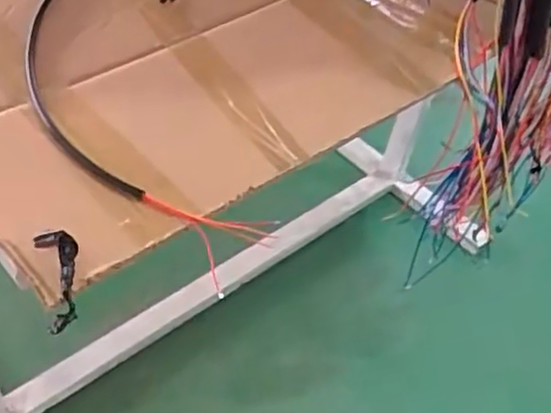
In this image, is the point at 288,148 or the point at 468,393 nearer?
the point at 288,148

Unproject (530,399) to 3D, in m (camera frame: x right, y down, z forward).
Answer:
(0.400, 0.306, 1.118)

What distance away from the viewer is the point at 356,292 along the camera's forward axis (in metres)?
1.210

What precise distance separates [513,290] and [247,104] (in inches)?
28.23

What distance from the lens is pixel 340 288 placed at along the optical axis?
121.8 cm

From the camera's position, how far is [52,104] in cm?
60.0

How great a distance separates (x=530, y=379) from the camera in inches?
44.23

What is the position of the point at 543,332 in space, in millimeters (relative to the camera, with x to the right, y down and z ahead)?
(427, 204, 1140)

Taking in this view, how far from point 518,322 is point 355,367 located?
272 mm

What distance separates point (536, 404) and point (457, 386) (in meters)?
0.121

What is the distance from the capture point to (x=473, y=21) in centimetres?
72.9

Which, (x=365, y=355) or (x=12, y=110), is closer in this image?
(x=12, y=110)

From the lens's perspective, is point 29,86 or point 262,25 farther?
point 262,25

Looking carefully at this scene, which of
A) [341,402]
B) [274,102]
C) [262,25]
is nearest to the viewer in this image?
[274,102]

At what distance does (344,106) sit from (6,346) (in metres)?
0.697

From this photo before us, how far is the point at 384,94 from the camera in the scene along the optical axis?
64.7 cm

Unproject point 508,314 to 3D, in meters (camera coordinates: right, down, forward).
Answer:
(0.377, 0.178, 1.153)

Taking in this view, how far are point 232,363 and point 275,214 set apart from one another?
325 mm

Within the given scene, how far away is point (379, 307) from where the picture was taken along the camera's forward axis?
1193mm

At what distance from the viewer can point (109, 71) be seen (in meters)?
0.637

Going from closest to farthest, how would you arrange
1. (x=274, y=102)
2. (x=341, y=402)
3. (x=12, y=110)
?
1. (x=12, y=110)
2. (x=274, y=102)
3. (x=341, y=402)

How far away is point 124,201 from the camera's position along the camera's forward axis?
53.5cm

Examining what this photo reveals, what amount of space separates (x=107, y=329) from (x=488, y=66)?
0.711 meters
